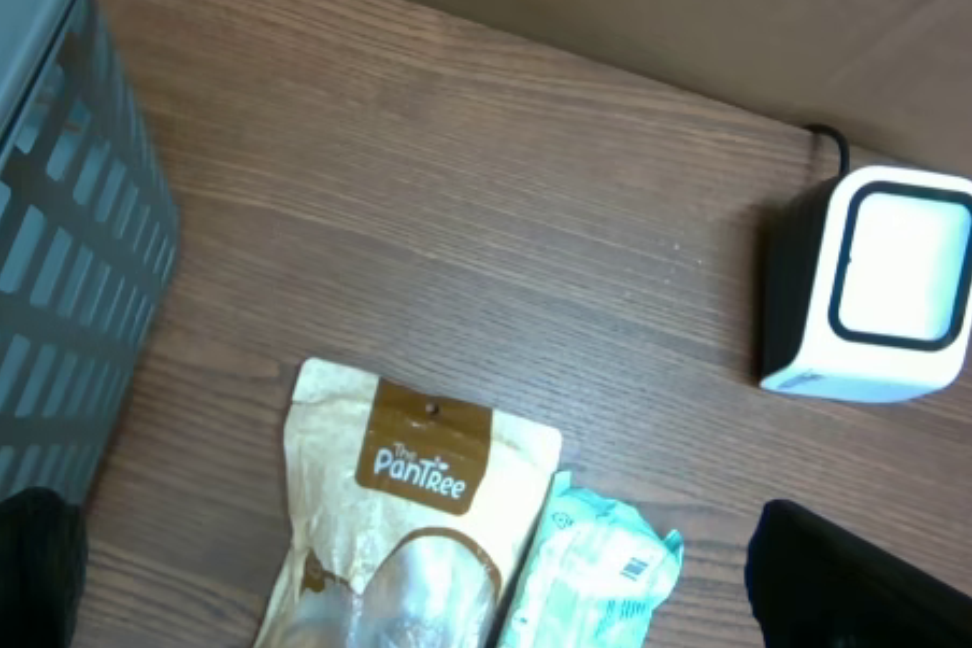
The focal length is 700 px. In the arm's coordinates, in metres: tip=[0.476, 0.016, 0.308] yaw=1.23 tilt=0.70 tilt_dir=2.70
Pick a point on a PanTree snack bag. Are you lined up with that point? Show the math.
PanTree snack bag: pixel (413, 519)
Going straight down, the gripper lands at: (361, 476)
Gap right in the picture: about 0.028 m
Gap up in the picture: about -0.021 m
Picture right, in the arm's axes = (cos(yaw), sin(yaw)) = (cos(1.23), sin(1.23)) = (0.334, 0.942)
Picture up, in the arm's axes = (-sin(yaw), cos(yaw)) = (-0.942, 0.334)
Move = gap right * picture right + gap up * picture up = 0.028 * (0.334, 0.942) + (-0.021) * (-0.942, 0.334) = (0.029, 0.019) m
Target = tip + move = (0.476, 0.016) + (0.029, 0.019) = (0.505, 0.035) m
Length of the move = sqrt(0.029^2 + 0.019^2) = 0.035 m
Lined up (within 0.02 m)? 0.035 >= 0.02, so no
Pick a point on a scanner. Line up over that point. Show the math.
Scanner: pixel (876, 291)
Going straight down, the gripper lands at: (361, 476)
Gap right in the picture: about 0.263 m
Gap up in the picture: about 0.095 m
Picture right, in the arm's axes = (cos(yaw), sin(yaw)) = (cos(1.23), sin(1.23)) = (0.334, 0.942)
Picture up, in the arm's axes = (-sin(yaw), cos(yaw)) = (-0.942, 0.334)
Move = gap right * picture right + gap up * picture up = 0.263 * (0.334, 0.942) + 0.095 * (-0.942, 0.334) = (-0.002, 0.279) m
Target = tip + move = (0.476, 0.016) + (-0.002, 0.279) = (0.474, 0.295) m
Length of the move = sqrt((-0.002)^2 + 0.279^2) = 0.279 m
Lined up already (within 0.02 m)? 0.279 >= 0.02, so no
